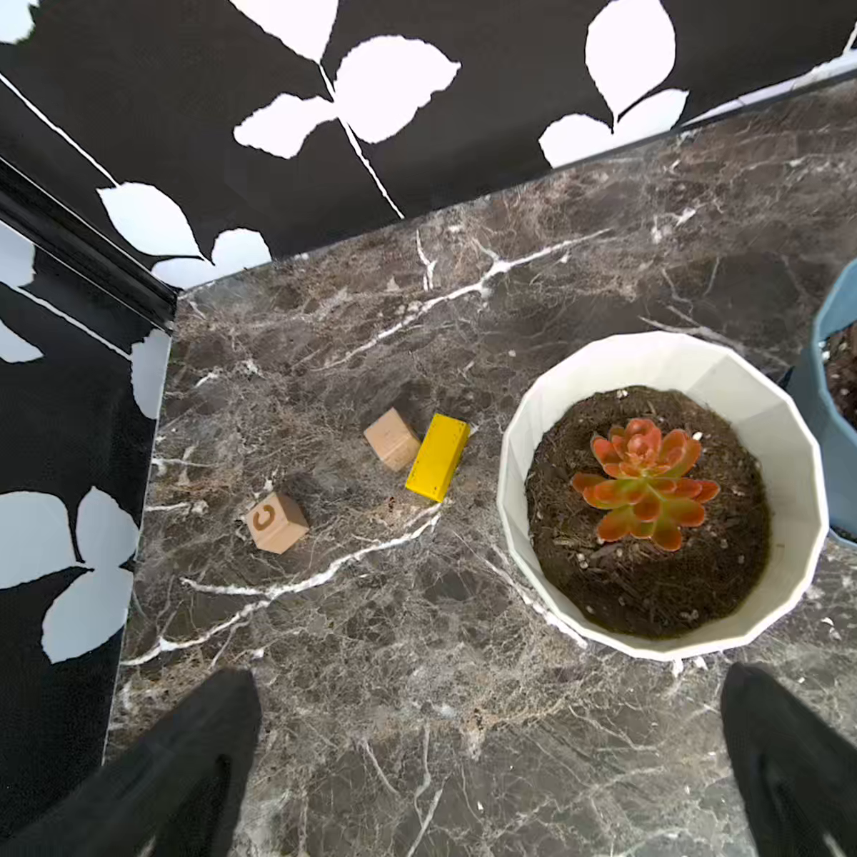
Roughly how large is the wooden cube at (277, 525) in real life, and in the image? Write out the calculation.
Real size: about 4.1 cm
Opposite edges: (258, 501), (293, 545)
Size in the image = sqrt((293 - 258)^2 + (545 - 501)^2) = 56 px
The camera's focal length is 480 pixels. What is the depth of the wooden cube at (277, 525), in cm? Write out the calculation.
Depth = focal length * real size / size in the image = 480 * 4.1 / 56 = 35.1 cm
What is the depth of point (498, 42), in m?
0.38
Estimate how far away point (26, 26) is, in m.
0.33
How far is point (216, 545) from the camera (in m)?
0.40
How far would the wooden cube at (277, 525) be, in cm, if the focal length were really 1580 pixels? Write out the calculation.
Depth = focal length * real size / size in the image = 1580 * 4.1 / 56 = 115.7 cm
